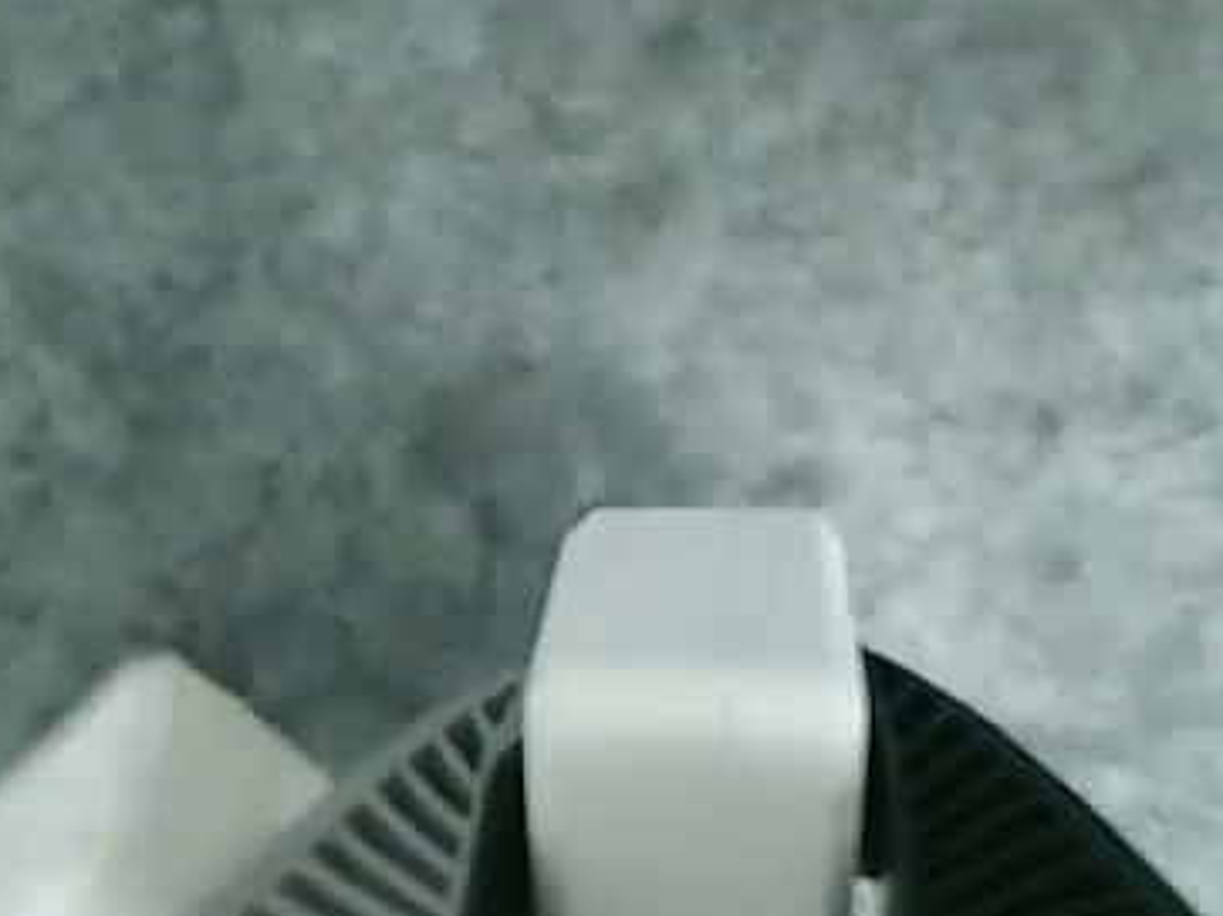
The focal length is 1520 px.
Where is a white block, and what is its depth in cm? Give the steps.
Pixel: (694, 637)
Opposite edges: (535, 883), (849, 883)
Size in the image = 849 − 535 = 314 px
True size ≈ 2.2 cm
Distance from the camera = focal length × true size / size in the image = 1520 × 2.2 / 314 = 10.6 cm
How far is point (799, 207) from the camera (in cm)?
12.6
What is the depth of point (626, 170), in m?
0.12
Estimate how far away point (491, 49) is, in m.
0.12
